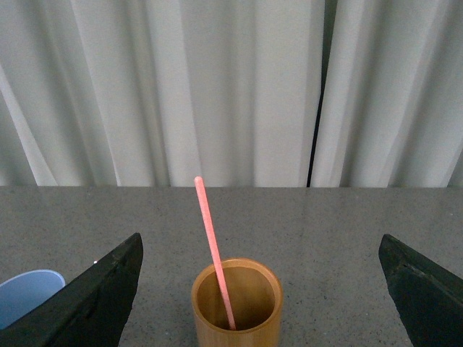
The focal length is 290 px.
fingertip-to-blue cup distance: 13in.
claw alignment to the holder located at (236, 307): Left 0in / down 8in.
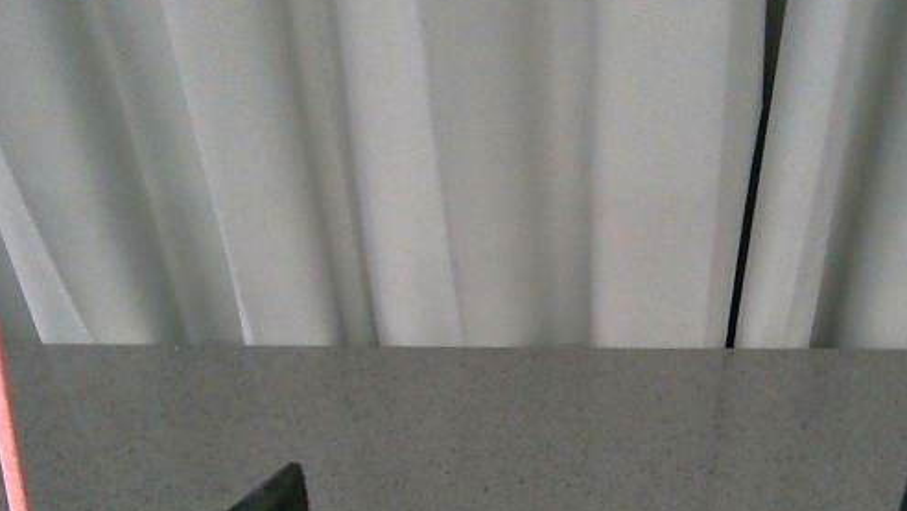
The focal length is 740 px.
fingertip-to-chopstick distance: 12in.
